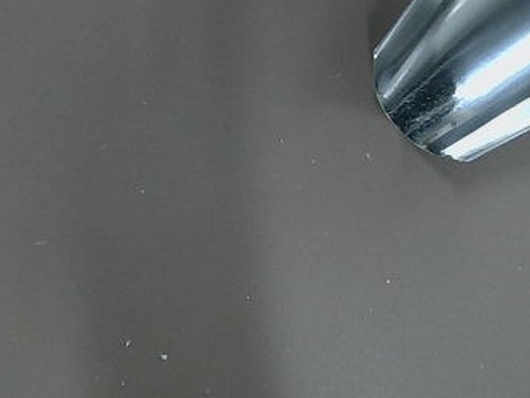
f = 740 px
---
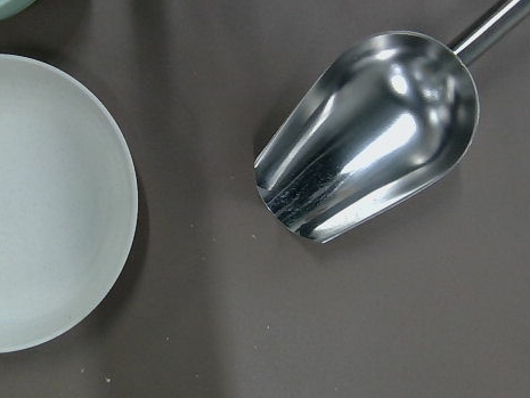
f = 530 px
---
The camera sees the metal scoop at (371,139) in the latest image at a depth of 0.337 metres.
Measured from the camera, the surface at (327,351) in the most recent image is 0.362 metres away.
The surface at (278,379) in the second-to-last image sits 0.376 metres from the camera.
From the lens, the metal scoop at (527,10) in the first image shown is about 0.330 metres away.
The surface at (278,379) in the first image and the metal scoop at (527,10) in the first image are 0.215 metres apart.
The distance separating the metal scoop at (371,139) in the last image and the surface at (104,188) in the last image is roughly 0.183 metres.
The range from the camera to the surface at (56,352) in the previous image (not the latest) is 0.385 metres.
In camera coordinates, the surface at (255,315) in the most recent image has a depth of 0.363 metres.
